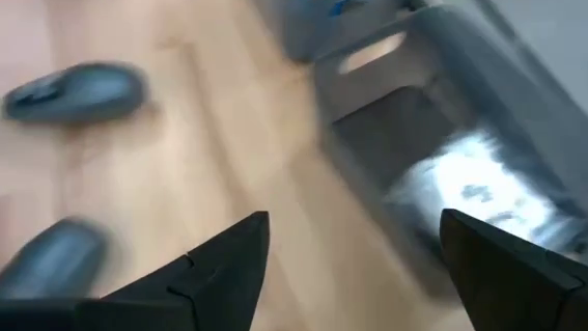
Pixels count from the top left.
Operator: The dark grey tubes @ [73, 92]: offset from the fingertips, in the hand frame? Round it.
Robot: left by 0.21 m / up by 0.02 m / forward by 0.16 m
